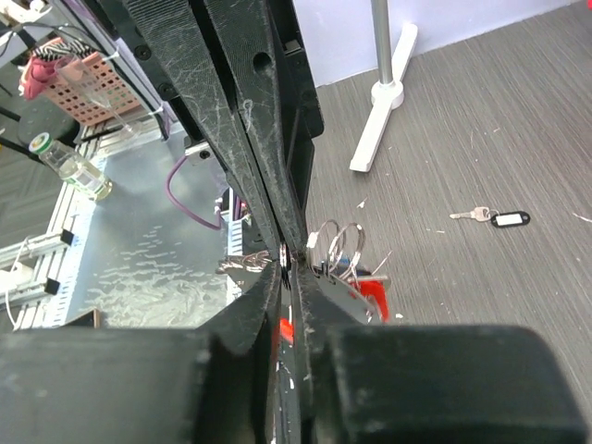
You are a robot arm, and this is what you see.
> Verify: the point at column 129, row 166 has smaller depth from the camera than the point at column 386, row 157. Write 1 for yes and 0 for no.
0
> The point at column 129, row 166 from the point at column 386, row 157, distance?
0.582 metres
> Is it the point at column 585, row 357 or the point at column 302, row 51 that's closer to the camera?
The point at column 585, row 357
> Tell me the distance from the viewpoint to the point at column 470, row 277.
0.475 metres
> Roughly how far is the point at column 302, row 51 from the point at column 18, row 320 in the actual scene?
0.810 metres
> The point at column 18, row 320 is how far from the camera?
0.707 metres
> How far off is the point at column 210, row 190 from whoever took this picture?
0.715 metres
